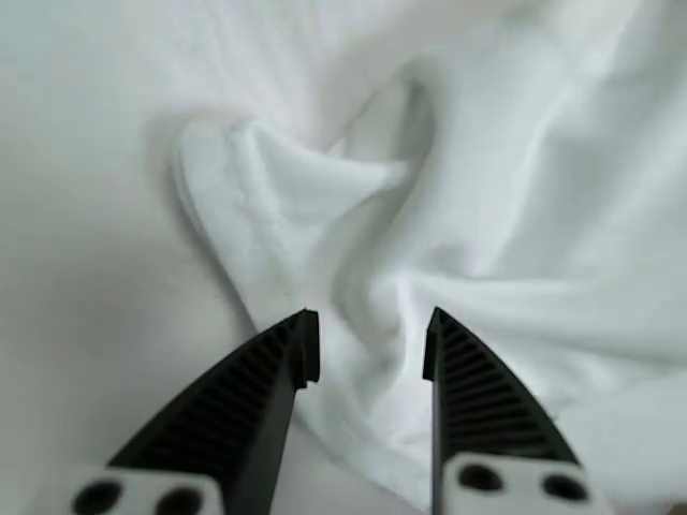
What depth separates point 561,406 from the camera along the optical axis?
0.187 m

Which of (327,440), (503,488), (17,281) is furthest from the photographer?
(327,440)

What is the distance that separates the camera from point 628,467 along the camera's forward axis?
20.1 cm

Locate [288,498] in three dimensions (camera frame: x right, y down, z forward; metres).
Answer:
(-0.017, 0.096, 0.190)

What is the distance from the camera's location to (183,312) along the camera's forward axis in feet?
0.480

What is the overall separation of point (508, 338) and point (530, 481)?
105 mm

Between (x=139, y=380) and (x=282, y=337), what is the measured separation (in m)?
0.064

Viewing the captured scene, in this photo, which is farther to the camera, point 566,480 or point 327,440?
point 327,440

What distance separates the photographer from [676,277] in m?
0.169

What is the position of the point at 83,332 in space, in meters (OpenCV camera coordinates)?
(-0.073, 0.024, 0.144)

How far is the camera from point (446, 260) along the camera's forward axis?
0.516 feet

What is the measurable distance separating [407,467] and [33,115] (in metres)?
0.169

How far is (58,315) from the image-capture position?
0.139 metres

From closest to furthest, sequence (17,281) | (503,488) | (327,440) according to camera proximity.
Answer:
1. (503,488)
2. (17,281)
3. (327,440)

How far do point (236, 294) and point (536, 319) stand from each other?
102 mm

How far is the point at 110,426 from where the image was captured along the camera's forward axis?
0.162m

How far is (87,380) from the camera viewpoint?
0.153 metres

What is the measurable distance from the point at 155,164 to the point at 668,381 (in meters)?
0.195

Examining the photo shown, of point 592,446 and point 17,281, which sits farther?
point 592,446

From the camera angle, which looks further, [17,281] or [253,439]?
[17,281]

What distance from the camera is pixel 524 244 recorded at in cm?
16.2

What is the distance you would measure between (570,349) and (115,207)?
15.7 centimetres

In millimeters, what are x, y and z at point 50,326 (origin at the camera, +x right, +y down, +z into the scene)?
(-81, 22, 141)
